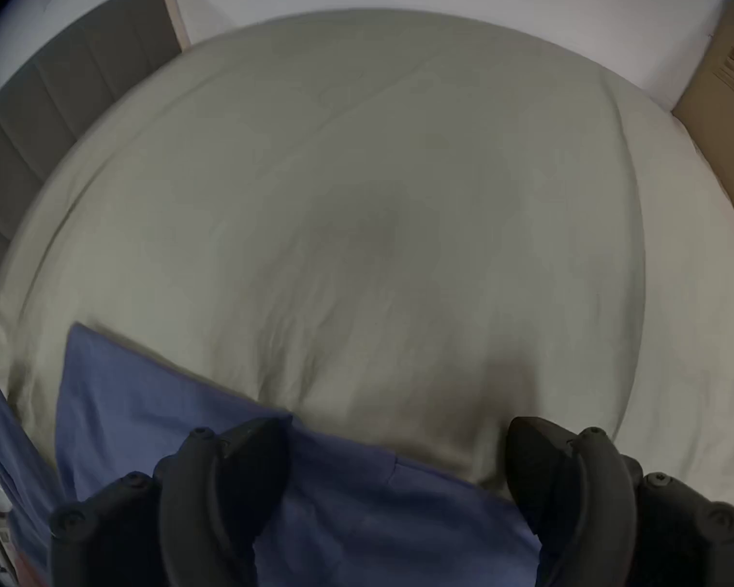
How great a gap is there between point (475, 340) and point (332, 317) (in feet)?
0.162

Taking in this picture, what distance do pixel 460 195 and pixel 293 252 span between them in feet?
0.246

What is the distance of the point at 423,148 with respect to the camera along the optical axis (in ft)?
0.415

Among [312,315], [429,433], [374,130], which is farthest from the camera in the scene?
[374,130]

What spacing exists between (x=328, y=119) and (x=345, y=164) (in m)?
0.050

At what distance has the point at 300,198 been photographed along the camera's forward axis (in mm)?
120

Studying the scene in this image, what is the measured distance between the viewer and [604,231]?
98mm

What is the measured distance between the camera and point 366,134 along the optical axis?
0.135 m

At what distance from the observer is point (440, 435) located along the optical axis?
2.95 inches

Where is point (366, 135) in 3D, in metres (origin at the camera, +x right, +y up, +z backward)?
(-0.002, 0.086, -0.135)

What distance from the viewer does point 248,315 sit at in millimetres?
99

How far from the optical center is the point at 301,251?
4.24 inches

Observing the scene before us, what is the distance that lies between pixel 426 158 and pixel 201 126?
184 mm

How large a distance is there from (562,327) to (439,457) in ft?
0.210

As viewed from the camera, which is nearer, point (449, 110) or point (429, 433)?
point (429, 433)

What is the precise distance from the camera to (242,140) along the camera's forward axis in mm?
149

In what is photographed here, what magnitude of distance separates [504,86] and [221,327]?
0.248m

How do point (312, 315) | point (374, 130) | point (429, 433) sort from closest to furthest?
point (429, 433) → point (312, 315) → point (374, 130)

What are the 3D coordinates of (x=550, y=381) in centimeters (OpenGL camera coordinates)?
(6.2, -3.0, -7.7)

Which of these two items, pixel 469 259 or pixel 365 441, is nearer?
pixel 365 441

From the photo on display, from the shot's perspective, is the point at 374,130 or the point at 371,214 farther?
the point at 374,130

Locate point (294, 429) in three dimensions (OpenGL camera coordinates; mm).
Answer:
(-26, -47, -86)

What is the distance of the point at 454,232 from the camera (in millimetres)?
104
